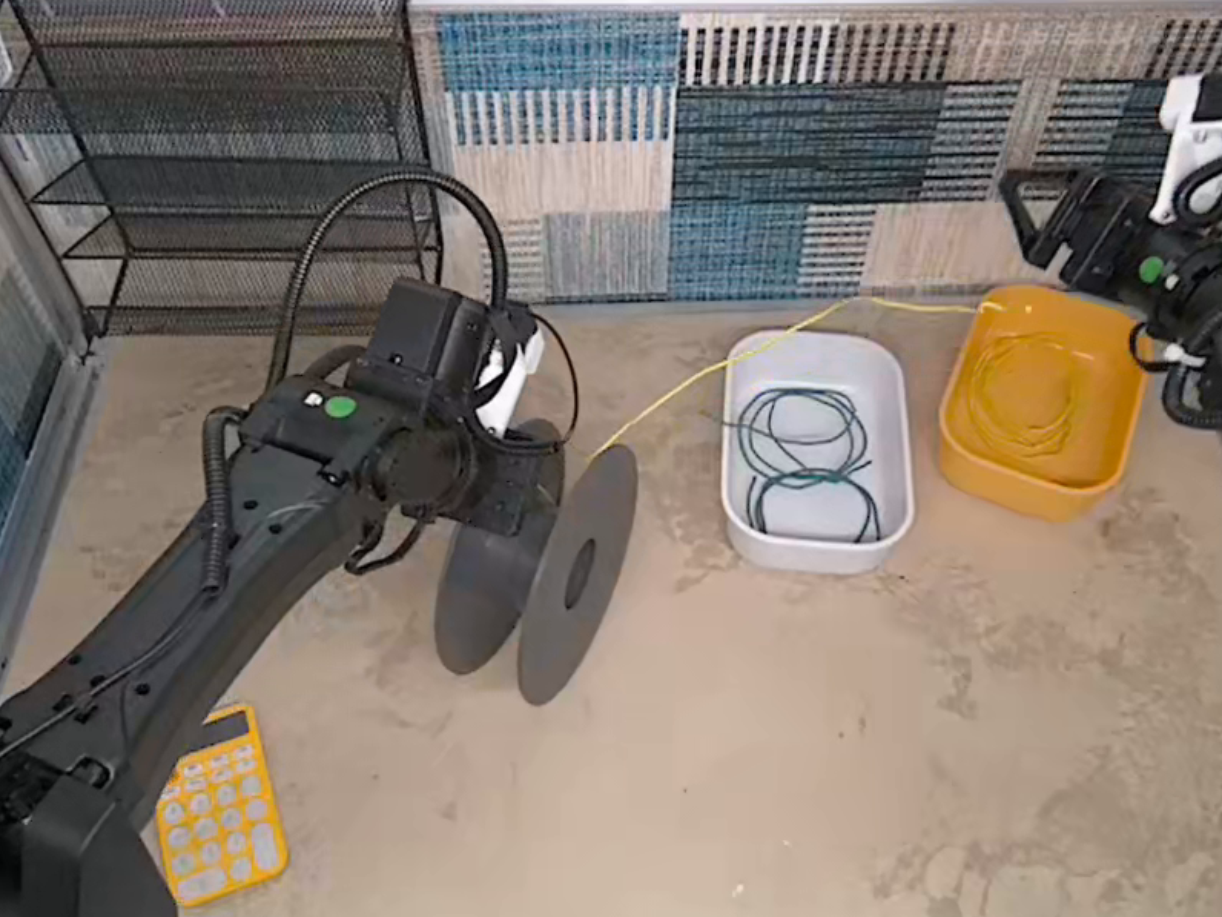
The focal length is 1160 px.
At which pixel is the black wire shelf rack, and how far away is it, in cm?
(194, 163), 112.3 cm
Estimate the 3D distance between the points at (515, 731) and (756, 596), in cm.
23.8
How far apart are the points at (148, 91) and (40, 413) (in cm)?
36.5
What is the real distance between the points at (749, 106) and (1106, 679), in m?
0.600
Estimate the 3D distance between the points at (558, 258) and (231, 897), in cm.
68.7
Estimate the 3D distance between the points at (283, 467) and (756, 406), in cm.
65.9
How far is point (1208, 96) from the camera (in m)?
0.700
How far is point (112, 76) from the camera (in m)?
1.049
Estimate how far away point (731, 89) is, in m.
1.087
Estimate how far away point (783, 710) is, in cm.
95.2
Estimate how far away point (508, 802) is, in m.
0.894
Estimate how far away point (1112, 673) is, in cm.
97.2
